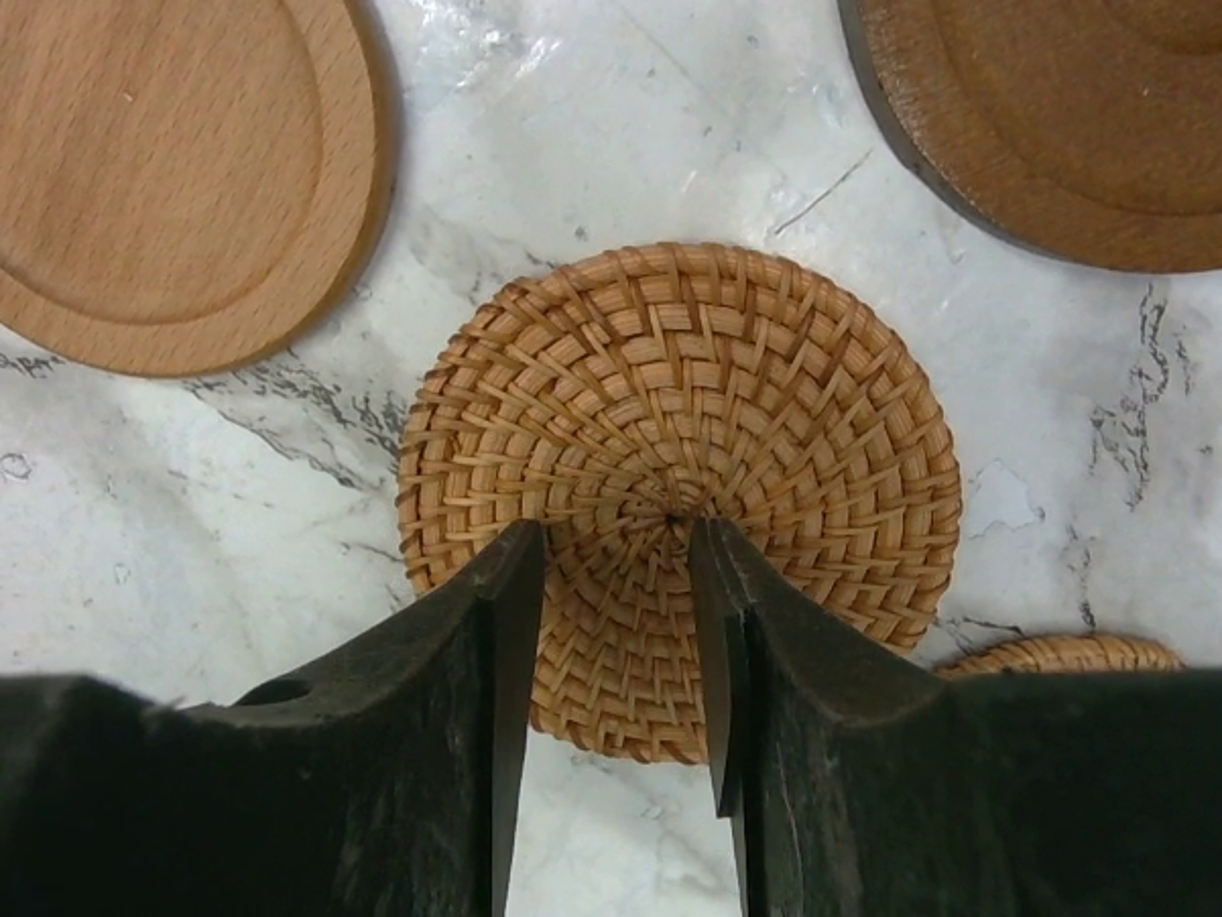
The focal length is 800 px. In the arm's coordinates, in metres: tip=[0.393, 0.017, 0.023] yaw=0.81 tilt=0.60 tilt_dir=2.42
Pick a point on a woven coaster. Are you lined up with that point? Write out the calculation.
Woven coaster: at (1050, 653)
Spot straight below the gripper: (617, 530)
Error right in the image ≈ 0.086 m
Error up in the image ≈ -0.028 m
Image right, in the arm's axes = (cos(yaw), sin(yaw)) = (cos(0.81), sin(0.81)) = (0.689, 0.724)
Image up, in the arm's axes = (-sin(yaw), cos(yaw)) = (-0.724, 0.689)
Move = error right * image right + error up * image up = 0.086 * (0.689, 0.724) + (-0.028) * (-0.724, 0.689) = (0.080, 0.043) m
Target = tip + move = (0.393, 0.017) + (0.080, 0.043) = (0.473, 0.060) m
Length of the move = sqrt(0.080^2 + 0.043^2) = 0.091 m
Lined up (within 0.02 m)? 0.091 >= 0.02, so no
